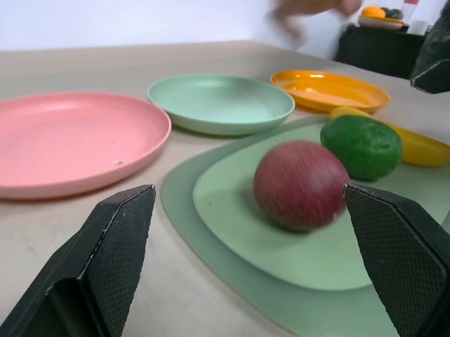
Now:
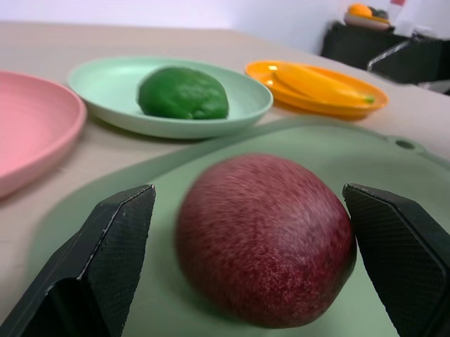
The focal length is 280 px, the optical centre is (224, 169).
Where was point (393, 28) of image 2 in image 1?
[407, 27]
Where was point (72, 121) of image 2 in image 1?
[158, 126]
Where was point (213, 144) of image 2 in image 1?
[253, 139]
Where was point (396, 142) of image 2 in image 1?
hidden
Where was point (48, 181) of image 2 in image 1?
[154, 164]
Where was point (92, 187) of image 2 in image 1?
[182, 167]
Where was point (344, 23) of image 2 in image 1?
[359, 25]
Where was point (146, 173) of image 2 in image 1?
[213, 158]
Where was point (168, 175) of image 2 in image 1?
[227, 159]
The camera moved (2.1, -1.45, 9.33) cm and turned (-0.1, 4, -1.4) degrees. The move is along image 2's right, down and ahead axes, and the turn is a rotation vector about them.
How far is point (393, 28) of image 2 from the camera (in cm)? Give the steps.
In image 1: (407, 27)
Lens distortion: small
Corrected for the turn = (407, 27) rotated by (0.1, -4, 1.4) degrees = (384, 36)
Shift in x = 384 − 393 = -9 px, too small to triangulate
Depth by eye ≈ 97.2 cm
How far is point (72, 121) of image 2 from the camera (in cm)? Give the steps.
In image 1: (158, 126)
Lens distortion: small
Corrected for the turn = (158, 126) rotated by (0.1, -4, 1.4) degrees = (138, 123)
Shift in x = 138 − 72 = 66 px
Pixels from centre = 138 − 224 = -86 px
Depth = (focal length × move right − pixels from centre × move ahead) ÷ shift = (280 × 2.1 − (-86) × 9.33) ÷ 66 = (588 − (-802.38)) ÷ 66 = 1390.38 ÷ 66 = 21.1 cm
